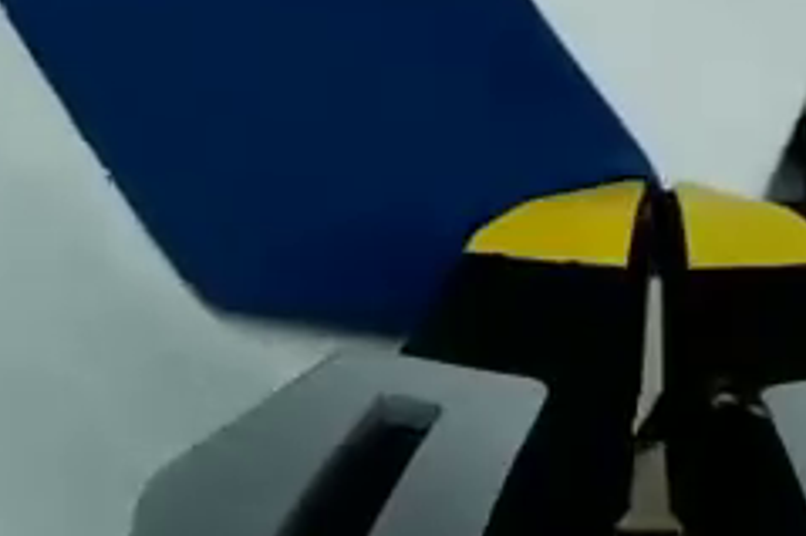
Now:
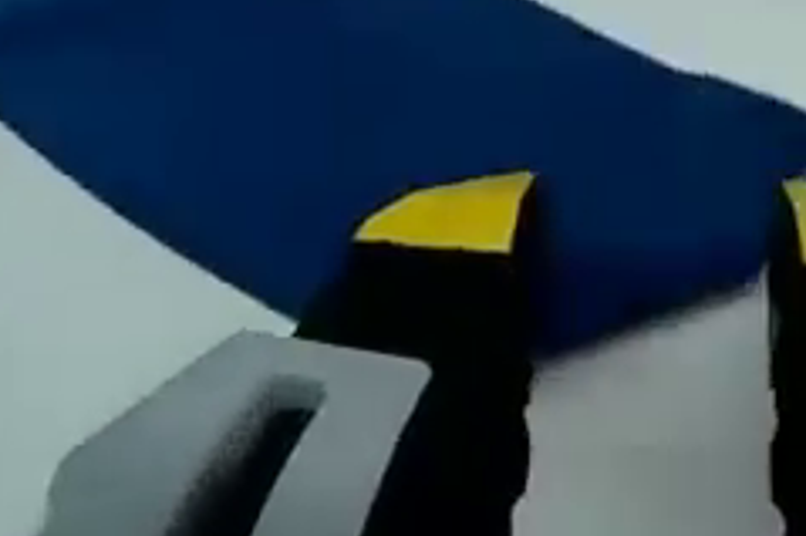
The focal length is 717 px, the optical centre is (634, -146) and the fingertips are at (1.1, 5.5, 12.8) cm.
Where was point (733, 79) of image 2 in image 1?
[613, 105]
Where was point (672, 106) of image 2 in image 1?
[549, 106]
